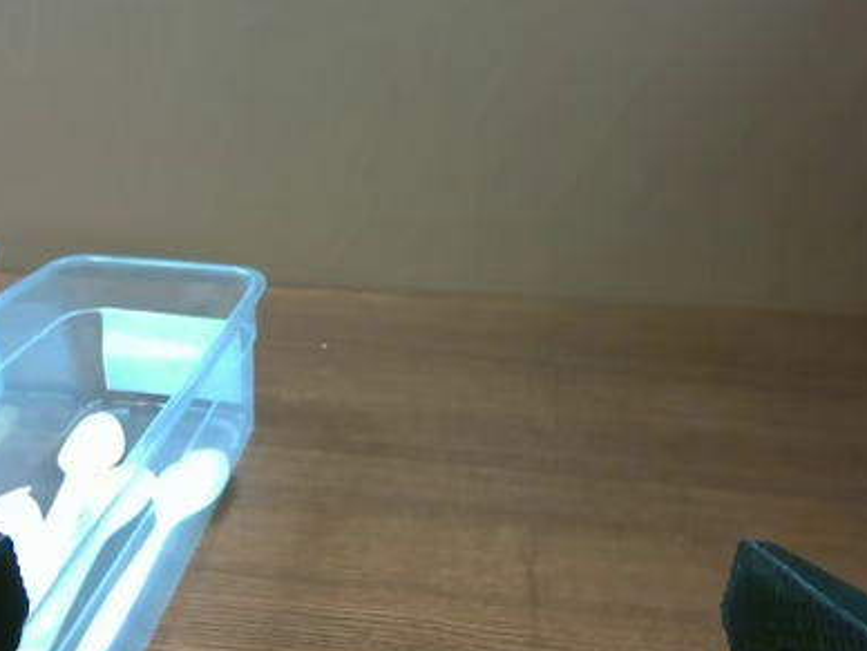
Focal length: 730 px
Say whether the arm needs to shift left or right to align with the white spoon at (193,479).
Left
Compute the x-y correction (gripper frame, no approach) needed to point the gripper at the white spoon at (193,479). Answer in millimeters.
96 millimeters left, 170 millimeters down
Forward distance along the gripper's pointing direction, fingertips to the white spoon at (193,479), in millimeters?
236 millimeters
